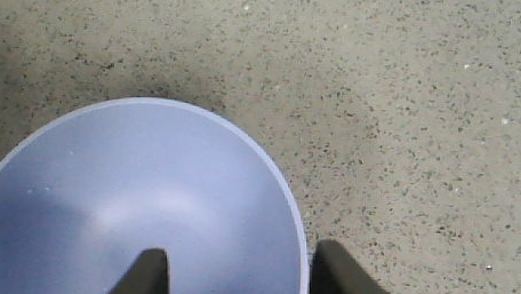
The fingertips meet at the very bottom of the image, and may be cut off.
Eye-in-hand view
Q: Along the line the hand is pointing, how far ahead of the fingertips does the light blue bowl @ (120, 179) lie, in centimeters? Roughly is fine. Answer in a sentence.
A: The forward distance from the fingertips along the gripper's pointing direction to the light blue bowl @ (120, 179) is 17 cm.
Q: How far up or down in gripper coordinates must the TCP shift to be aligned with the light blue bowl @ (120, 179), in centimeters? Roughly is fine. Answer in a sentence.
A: The up/down move of the end effector in its own frame that lines it up with the light blue bowl @ (120, 179) is 6 cm down.
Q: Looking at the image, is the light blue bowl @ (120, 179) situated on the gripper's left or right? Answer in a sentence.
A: The lateral correction needed for the light blue bowl @ (120, 179) is to the left.
